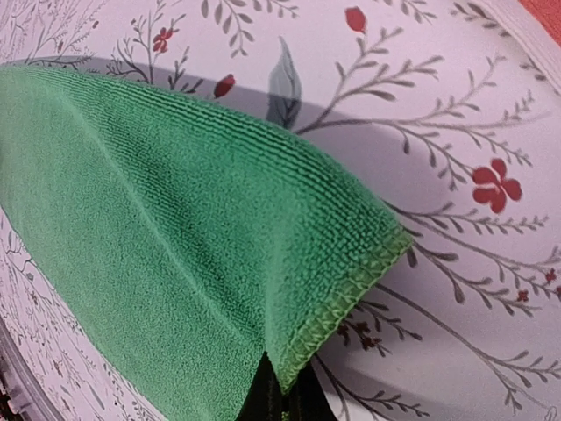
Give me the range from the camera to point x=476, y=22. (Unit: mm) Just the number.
62

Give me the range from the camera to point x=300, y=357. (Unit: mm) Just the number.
79

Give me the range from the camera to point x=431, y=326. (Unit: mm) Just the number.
75

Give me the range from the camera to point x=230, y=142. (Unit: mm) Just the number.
87

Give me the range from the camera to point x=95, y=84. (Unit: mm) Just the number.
118

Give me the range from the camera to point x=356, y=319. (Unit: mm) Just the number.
85

